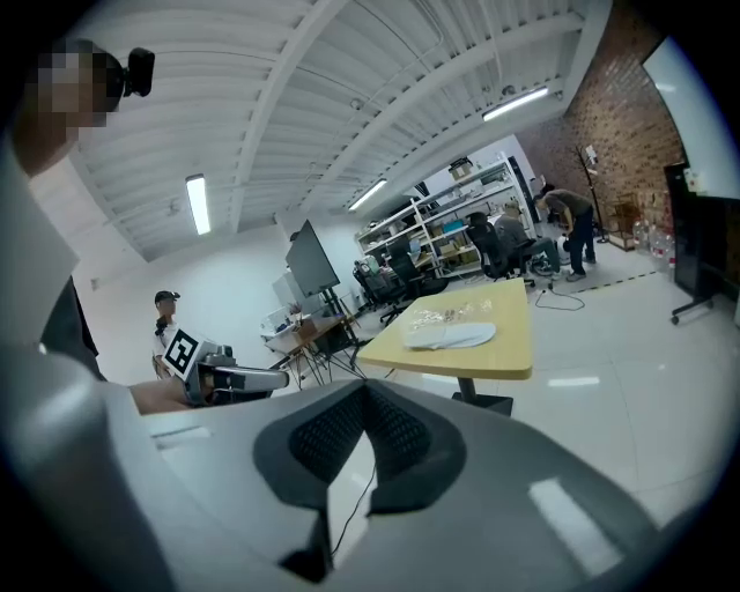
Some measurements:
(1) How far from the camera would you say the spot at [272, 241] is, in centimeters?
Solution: 316.9 centimeters
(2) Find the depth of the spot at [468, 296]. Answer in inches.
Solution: 30.1 inches
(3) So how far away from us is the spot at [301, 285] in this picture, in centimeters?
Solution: 247.8 centimeters
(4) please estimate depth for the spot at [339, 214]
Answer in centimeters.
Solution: 439.5 centimeters
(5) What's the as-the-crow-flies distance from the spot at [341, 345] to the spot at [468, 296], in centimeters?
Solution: 222.2 centimeters
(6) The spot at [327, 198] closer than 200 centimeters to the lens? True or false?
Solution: false
